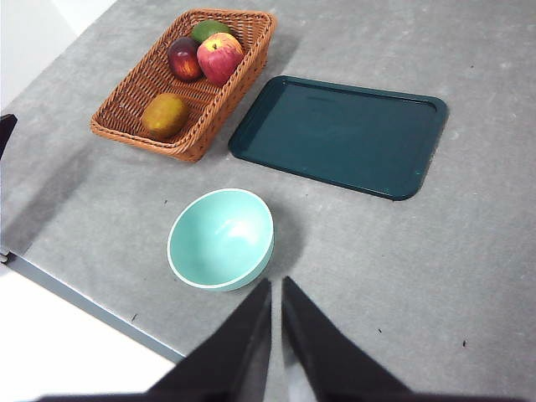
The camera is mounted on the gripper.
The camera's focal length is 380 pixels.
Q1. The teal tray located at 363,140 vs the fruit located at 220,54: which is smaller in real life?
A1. fruit

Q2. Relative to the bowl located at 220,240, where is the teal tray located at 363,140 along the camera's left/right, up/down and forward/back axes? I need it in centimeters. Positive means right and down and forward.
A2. (18.3, -12.8, 2.9)

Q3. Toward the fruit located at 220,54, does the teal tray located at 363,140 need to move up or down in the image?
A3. up

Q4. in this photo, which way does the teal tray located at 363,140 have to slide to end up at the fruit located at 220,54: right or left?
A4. left

